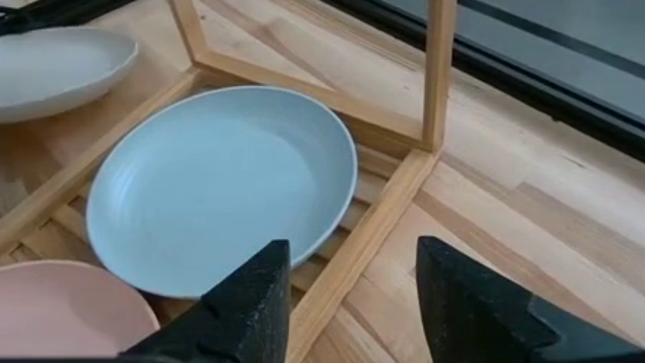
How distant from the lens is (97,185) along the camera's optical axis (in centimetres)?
33.9

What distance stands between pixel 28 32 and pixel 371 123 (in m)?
0.405

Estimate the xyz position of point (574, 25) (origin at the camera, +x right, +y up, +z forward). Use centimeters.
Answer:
(97.3, 60.5, 185.5)

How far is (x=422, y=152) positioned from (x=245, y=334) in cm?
30.1

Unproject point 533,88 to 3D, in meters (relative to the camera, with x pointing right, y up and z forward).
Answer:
(0.169, 0.075, 0.385)

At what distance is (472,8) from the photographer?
79.36 inches

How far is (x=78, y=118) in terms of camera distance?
0.450m

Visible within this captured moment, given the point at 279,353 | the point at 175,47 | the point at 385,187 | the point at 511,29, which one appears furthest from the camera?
the point at 511,29

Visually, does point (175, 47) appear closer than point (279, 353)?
No

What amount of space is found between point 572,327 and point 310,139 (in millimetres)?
314

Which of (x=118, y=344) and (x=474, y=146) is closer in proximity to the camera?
(x=118, y=344)

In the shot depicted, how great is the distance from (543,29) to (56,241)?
1.944 m

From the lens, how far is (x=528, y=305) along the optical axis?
0.073m

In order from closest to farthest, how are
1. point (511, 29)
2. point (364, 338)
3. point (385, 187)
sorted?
point (364, 338)
point (385, 187)
point (511, 29)

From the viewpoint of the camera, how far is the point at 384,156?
1.222ft

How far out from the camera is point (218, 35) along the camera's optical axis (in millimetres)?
519

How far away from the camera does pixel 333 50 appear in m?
0.475

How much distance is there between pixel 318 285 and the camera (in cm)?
28.8

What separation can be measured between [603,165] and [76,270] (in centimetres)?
37.0

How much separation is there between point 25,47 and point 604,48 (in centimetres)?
185.8

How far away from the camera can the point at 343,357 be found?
0.273 m

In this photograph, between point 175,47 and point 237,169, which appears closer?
point 237,169

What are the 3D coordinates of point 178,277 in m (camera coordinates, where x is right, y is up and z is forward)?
(-0.092, -0.062, 0.303)
